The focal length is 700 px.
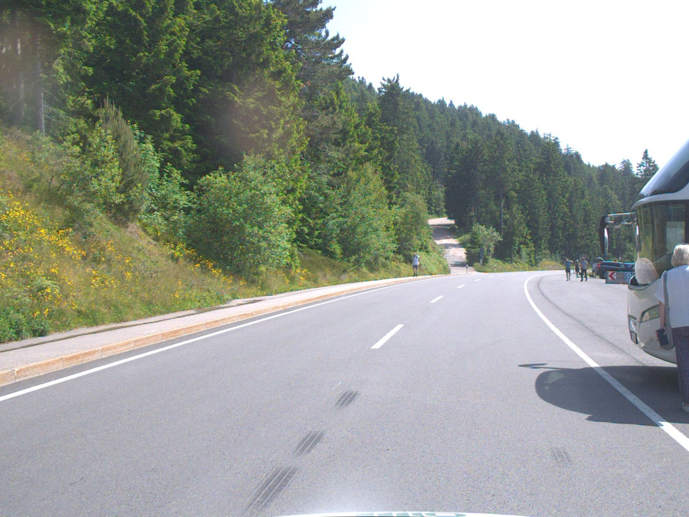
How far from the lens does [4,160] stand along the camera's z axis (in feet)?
66.3

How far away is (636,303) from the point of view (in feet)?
30.0

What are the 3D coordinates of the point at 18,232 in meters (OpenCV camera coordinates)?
(-7.51, -0.57, 16.38)

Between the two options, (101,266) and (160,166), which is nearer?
(101,266)

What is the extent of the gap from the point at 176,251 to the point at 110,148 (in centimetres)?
541

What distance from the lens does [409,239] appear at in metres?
65.7

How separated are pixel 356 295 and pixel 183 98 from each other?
524 inches

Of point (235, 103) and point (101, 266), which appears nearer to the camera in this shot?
point (101, 266)

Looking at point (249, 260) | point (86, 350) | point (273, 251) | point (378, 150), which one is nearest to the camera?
point (86, 350)

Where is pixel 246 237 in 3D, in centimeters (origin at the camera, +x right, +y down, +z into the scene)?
(-386, -81, 2762)

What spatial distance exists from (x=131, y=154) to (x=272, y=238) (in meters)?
7.01

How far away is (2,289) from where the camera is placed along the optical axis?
13.3 metres

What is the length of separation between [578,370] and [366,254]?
3810 cm

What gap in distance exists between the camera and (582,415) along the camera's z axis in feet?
22.2

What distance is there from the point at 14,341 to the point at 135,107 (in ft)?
73.6

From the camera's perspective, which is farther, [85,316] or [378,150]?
[378,150]

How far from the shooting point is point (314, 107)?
48.0 metres

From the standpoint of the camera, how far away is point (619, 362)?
10252 mm

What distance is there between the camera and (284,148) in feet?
112

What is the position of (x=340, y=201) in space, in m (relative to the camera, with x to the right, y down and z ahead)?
(-0.22, -3.55, 45.22)

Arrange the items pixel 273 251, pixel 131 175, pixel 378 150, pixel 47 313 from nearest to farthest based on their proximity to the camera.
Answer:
pixel 47 313
pixel 131 175
pixel 273 251
pixel 378 150

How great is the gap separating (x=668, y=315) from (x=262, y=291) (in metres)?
20.3

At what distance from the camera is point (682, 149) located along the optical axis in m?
8.77
